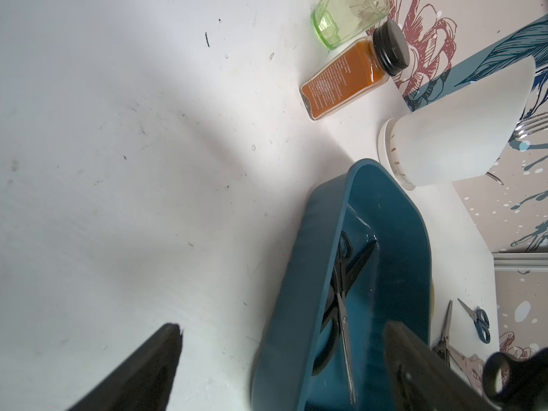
i need the depth for the spot at (183, 235)
Roughly 17.0 cm.

The spot at (228, 386) nearer to the lens than the spot at (415, 373)? Return a boolean.
false

Tell me how far into the scene the spot at (362, 81) sits, measured from the camera.
I'd say 21.9 cm.

Of the two, the spot at (510, 154) and the spot at (243, 336), which is closest to the camera?
Should be the spot at (243, 336).

Find the depth of the spot at (55, 22).
14.6 cm, roughly.

Taking depth into account, what's the distance between the spot at (183, 235) and the spot at (510, 154)?
Somewhere around 74.5 cm.

Estimate how far the spot at (362, 81) lies from the spot at (55, 22) in the physical scene.
Roughly 23.3 cm in a straight line.

